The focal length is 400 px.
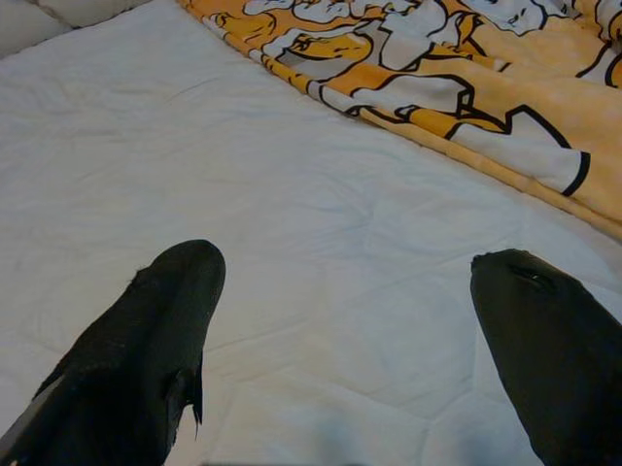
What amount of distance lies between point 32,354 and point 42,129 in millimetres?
425

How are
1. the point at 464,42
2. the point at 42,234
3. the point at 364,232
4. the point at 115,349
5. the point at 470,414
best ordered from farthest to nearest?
the point at 464,42 → the point at 42,234 → the point at 364,232 → the point at 470,414 → the point at 115,349

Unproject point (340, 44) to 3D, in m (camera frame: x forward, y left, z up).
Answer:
(0.564, -0.032, 0.275)

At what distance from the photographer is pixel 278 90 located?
1.779 ft

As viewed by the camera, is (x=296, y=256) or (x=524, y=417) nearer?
(x=524, y=417)

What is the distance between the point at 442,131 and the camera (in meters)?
0.384

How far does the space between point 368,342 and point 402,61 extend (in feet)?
1.176

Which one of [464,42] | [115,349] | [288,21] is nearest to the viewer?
[115,349]

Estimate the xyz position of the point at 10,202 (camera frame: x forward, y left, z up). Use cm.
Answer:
(46.9, 37.1, 3.9)

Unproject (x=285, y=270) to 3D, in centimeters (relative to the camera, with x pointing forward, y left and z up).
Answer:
(32.9, 2.7, -3.0)

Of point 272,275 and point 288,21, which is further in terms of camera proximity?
point 288,21

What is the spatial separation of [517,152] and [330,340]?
0.230 meters

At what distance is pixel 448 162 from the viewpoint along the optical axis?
38.7 cm

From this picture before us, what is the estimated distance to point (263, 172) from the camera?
423 mm

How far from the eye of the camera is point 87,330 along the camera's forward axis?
2.58 inches

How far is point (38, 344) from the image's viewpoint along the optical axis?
31.6cm

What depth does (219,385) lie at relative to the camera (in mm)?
270

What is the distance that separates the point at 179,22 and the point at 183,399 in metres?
0.915

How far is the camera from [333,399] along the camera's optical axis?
0.841 feet

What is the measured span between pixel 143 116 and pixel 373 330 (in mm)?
469

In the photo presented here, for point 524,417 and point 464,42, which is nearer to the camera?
point 524,417

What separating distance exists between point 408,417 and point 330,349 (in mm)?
66

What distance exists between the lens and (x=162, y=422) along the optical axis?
0.070 meters
